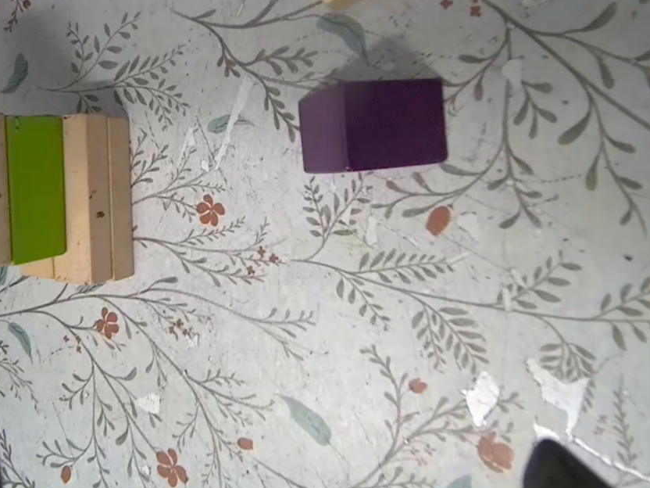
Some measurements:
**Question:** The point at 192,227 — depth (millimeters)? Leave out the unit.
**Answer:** 247

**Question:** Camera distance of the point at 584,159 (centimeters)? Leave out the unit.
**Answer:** 18

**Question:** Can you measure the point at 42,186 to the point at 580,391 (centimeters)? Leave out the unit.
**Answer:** 22

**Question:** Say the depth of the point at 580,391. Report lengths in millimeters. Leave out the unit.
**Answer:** 196

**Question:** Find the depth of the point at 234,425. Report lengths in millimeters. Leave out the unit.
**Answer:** 253

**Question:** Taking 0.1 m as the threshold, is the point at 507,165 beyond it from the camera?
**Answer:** yes

